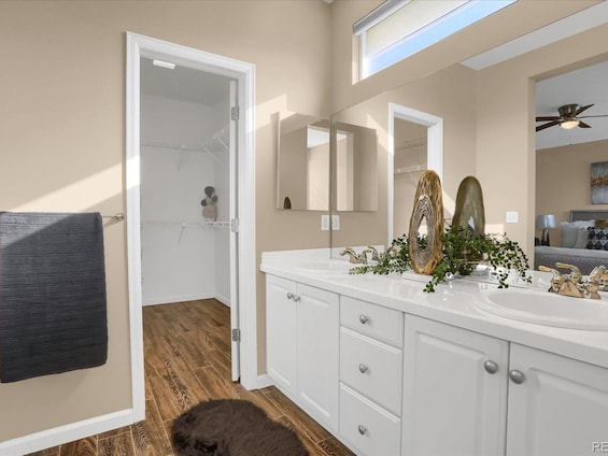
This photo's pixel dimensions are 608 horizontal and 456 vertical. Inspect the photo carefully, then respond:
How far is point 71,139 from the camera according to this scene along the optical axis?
6.09ft

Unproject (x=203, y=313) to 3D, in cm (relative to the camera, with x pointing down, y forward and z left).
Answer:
(100, 427, 117)

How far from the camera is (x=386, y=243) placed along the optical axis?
7.21 feet

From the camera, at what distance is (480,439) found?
1079 mm

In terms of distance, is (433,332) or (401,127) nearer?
(433,332)

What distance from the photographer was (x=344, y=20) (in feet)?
8.48

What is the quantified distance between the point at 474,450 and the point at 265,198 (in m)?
1.78

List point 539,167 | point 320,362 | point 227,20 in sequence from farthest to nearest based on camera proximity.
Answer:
point 227,20
point 320,362
point 539,167

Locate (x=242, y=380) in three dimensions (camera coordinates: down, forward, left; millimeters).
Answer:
(1018, 2429, 408)

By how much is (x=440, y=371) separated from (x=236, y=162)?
5.92 ft

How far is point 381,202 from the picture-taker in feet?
7.43

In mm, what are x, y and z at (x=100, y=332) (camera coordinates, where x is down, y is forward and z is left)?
(537, 1889, 1039)

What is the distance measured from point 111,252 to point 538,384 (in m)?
1.96

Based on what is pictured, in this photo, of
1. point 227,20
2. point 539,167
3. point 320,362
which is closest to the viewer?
point 539,167

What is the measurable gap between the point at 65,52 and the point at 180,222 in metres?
3.08

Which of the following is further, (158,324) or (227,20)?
(158,324)

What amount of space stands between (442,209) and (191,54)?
5.51 ft

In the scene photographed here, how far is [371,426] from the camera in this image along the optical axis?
1.50m

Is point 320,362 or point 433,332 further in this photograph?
point 320,362

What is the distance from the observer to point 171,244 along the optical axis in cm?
475

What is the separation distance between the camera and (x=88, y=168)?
74.6 inches

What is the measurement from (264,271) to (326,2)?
203 centimetres

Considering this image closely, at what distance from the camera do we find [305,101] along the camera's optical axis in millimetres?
2585
